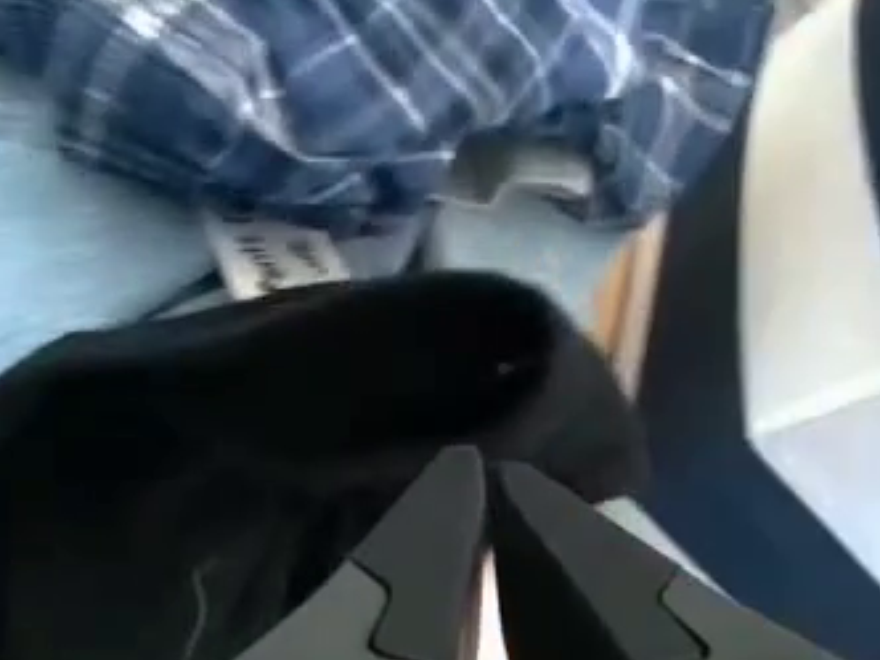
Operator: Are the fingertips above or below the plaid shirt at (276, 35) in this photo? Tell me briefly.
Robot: In the photo, the fingertips are below the plaid shirt at (276, 35).
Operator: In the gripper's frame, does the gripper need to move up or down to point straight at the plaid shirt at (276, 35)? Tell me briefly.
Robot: Go up.
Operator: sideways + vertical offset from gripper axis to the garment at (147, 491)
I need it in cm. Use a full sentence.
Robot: Move the gripper 5.6 cm to the left and 2.3 cm down.
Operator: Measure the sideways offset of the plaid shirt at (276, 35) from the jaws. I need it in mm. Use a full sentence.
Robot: Centering the tool tip on the plaid shirt at (276, 35) calls for a sideways translation of 33 mm to the left.
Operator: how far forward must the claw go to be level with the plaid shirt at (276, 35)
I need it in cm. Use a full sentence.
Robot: The gripper's remaining advance to be level with the plaid shirt at (276, 35) is 8.4 cm.
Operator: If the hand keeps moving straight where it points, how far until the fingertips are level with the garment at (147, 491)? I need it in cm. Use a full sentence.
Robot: To be level with the garment at (147, 491), the gripper must still advance 4.6 cm.
